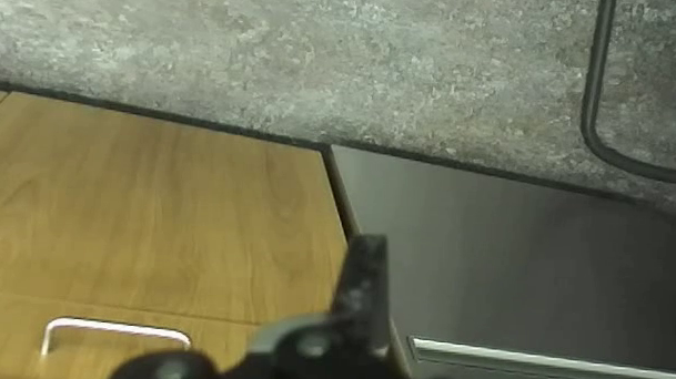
<question>Less than 1.5 meters between the lens and the spot at (x=148, y=255)? Yes or no?</question>
<answer>yes</answer>
<question>Less than 1.6 meters between the lens and the spot at (x=123, y=337)? Yes or no?</question>
<answer>yes</answer>
<question>Less than 0.7 meters between the lens and the taller wood door located at (x=129, y=207)? Yes or no?</question>
<answer>no</answer>
